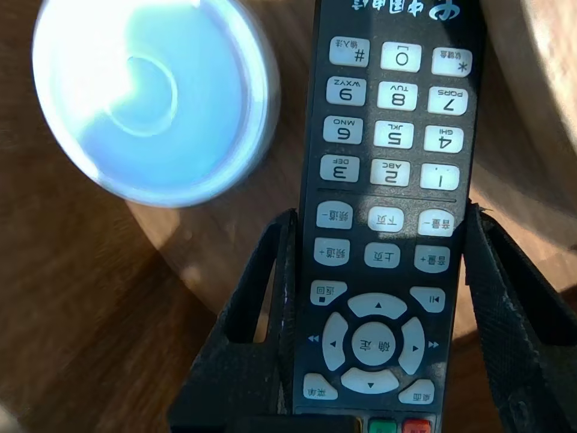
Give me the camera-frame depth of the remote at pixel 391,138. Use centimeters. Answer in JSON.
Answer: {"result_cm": 9.6}
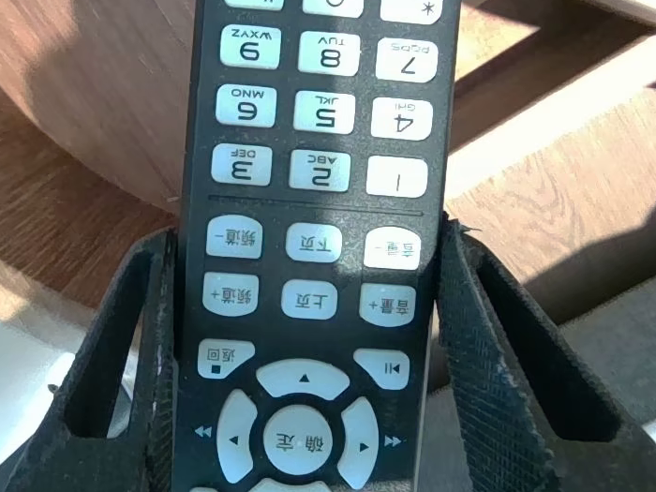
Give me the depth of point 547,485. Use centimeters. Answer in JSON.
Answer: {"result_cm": 7.8}
